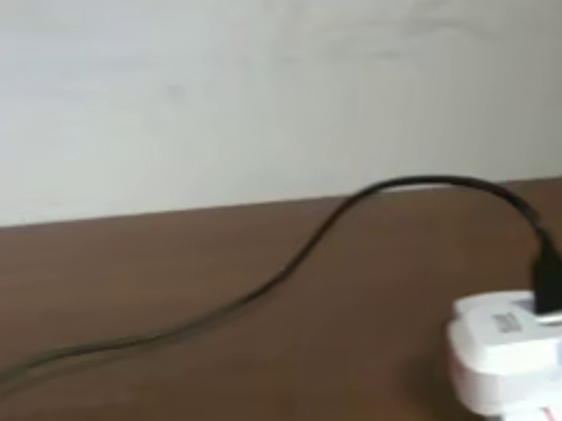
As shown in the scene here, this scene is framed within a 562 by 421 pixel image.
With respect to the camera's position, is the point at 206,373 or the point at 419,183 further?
the point at 419,183

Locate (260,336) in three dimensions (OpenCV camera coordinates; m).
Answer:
(-0.012, 0.075, 0.445)

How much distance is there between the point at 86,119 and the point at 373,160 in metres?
0.224

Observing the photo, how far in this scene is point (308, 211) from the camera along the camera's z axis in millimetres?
599

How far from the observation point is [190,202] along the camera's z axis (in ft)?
2.055

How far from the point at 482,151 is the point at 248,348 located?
277 mm

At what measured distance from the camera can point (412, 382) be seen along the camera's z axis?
385 mm

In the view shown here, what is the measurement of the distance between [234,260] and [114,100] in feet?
0.526

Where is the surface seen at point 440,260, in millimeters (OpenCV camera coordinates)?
(109, 34, 503)

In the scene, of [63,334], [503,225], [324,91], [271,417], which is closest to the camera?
[271,417]

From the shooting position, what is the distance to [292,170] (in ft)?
2.008

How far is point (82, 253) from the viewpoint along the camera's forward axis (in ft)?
1.886

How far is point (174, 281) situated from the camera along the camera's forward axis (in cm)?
51.9

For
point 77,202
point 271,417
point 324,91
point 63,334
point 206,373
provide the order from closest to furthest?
point 271,417, point 206,373, point 63,334, point 324,91, point 77,202

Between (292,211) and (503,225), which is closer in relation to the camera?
(503,225)

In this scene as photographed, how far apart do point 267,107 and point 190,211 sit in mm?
108

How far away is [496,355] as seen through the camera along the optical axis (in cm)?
30.9

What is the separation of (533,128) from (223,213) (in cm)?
25.7

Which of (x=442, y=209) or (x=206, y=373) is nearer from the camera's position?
(x=206, y=373)

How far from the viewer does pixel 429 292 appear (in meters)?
0.467

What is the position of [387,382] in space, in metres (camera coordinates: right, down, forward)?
(0.056, 0.091, 0.388)

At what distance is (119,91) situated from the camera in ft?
1.936

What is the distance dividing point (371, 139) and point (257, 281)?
0.164 m
